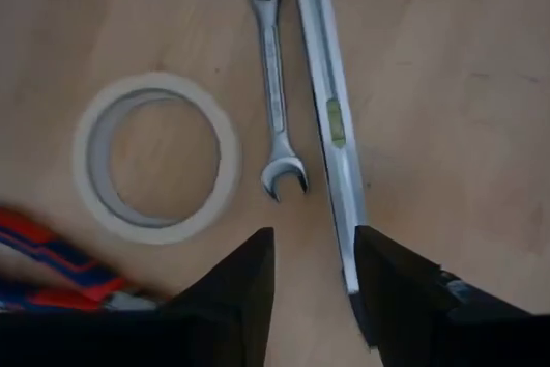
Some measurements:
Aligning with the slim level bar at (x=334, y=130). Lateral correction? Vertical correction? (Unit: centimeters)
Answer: right: 1.5 / up: 2.4
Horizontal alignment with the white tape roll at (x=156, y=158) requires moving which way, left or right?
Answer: left
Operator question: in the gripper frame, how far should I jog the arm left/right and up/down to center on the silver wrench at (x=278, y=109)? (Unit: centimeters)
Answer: left: 1.3 / up: 2.8
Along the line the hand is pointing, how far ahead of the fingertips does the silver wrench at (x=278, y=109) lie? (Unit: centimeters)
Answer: 10.9
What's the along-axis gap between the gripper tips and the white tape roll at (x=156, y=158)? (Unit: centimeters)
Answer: 10.8
